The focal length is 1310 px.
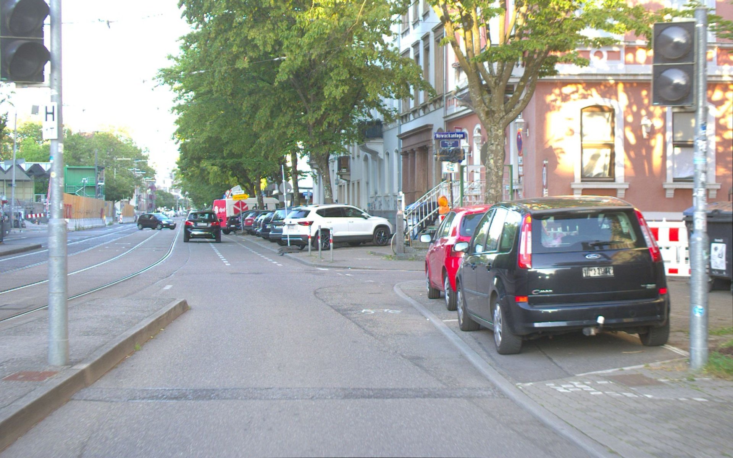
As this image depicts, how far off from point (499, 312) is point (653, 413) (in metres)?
4.23

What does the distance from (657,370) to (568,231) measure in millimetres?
1751

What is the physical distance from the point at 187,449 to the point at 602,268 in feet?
18.8

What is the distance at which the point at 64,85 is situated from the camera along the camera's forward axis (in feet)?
35.9

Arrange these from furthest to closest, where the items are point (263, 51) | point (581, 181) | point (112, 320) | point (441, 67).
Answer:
point (441, 67)
point (263, 51)
point (581, 181)
point (112, 320)

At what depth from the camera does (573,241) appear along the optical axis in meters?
13.2

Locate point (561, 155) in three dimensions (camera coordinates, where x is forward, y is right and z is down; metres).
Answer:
(34.78, 5.25, -1.83)

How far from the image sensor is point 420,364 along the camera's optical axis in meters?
13.1

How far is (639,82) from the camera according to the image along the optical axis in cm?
3492

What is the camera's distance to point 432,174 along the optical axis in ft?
186

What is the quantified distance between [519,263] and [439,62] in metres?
42.7

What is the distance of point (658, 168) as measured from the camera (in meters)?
35.0

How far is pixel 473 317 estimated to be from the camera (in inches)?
624

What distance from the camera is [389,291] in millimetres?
24004

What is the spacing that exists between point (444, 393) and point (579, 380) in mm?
1344

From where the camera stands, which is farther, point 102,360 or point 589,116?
point 589,116

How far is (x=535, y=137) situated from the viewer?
32.5 m

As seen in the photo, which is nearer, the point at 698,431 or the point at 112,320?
the point at 698,431

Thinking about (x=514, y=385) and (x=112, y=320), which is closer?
(x=514, y=385)

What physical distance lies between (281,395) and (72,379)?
1684 millimetres

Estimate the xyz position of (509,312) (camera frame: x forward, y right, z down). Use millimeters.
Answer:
(13382, 1488, 897)

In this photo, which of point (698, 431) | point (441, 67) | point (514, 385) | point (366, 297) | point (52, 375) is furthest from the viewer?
point (441, 67)

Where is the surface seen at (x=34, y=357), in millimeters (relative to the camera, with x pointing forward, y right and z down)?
(11673, -2936, 1176)
